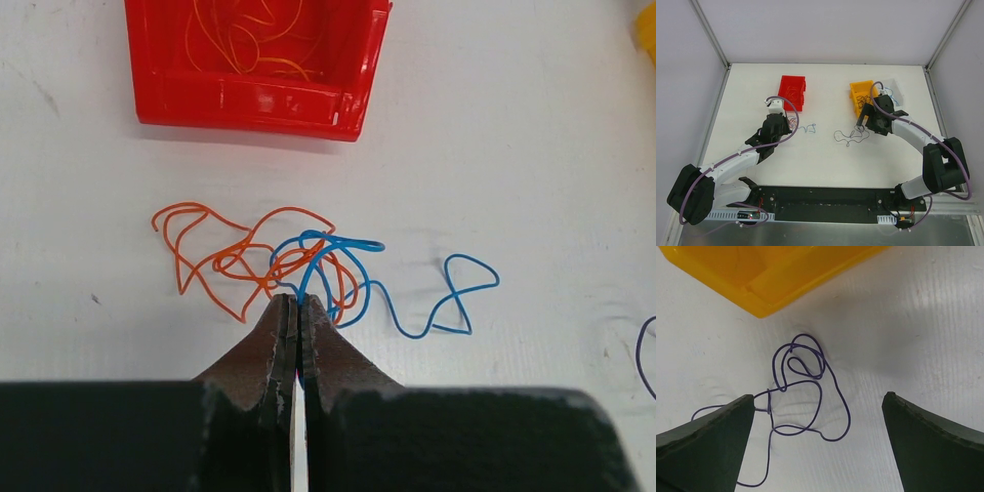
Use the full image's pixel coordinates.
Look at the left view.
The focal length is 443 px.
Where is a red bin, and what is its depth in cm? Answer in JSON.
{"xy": [259, 62], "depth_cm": 26.9}
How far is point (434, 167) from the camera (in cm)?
28.9
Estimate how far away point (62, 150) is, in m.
0.25
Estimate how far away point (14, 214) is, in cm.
24.0
